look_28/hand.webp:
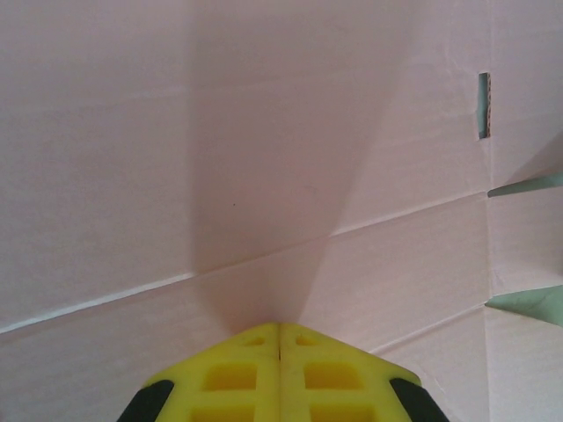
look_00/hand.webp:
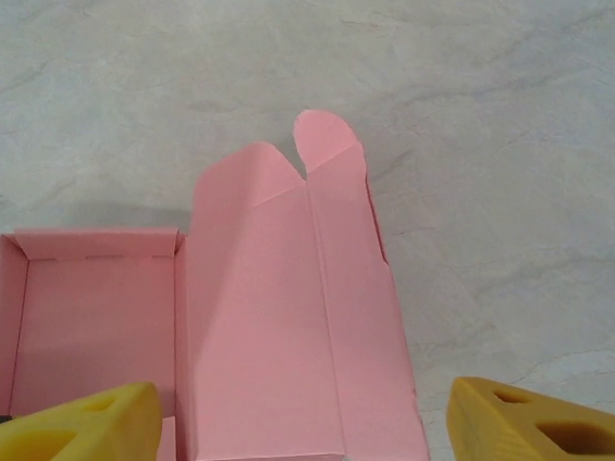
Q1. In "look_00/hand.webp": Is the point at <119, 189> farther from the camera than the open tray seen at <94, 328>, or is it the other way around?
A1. point at <119, 189>

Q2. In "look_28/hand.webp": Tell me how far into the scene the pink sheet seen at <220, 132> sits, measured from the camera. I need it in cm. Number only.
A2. 8.3

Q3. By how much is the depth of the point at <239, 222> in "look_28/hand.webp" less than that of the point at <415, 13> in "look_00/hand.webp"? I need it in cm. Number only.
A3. 33.3

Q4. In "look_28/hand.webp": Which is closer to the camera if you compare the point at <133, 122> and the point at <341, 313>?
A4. point at <133, 122>

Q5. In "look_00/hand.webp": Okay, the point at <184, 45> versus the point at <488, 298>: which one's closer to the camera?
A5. point at <488, 298>

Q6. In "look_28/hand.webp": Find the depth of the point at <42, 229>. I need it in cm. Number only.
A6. 7.3

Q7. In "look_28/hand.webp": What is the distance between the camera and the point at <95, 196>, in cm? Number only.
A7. 7.5

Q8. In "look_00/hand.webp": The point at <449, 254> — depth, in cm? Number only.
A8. 32.1

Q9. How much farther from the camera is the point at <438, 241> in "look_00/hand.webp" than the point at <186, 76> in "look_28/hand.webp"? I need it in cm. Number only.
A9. 24.7

